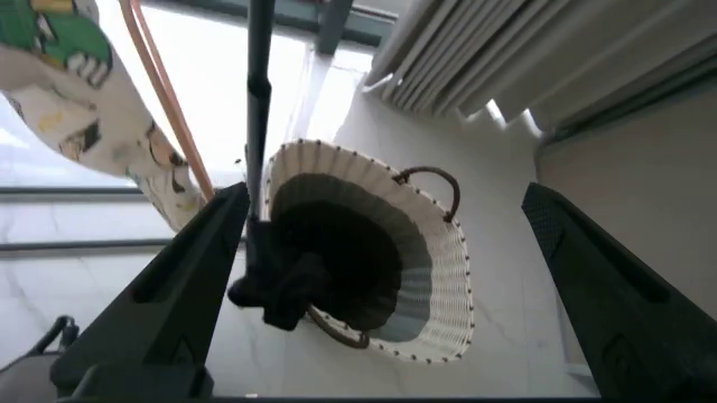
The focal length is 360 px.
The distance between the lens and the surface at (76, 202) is 872 mm.
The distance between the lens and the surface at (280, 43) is 1143 mm.
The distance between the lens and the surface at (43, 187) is 854 mm.
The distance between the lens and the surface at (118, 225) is 892 mm.
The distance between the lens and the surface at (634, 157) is 1078 mm.
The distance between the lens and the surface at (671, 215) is 982 mm.
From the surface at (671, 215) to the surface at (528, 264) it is 438 mm.
